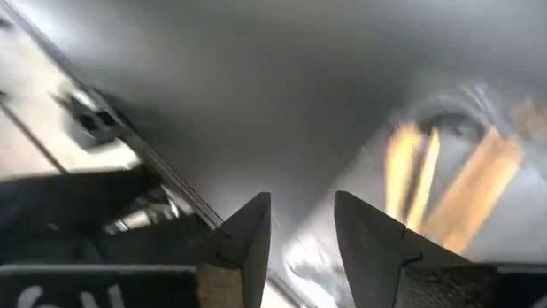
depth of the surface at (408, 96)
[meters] 0.211 m
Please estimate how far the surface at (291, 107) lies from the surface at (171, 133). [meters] 0.151 m
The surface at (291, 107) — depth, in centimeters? 25.3 cm
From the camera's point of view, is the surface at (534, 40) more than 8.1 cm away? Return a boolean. True
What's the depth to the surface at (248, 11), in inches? 9.7 in
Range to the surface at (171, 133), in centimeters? 32.5 cm
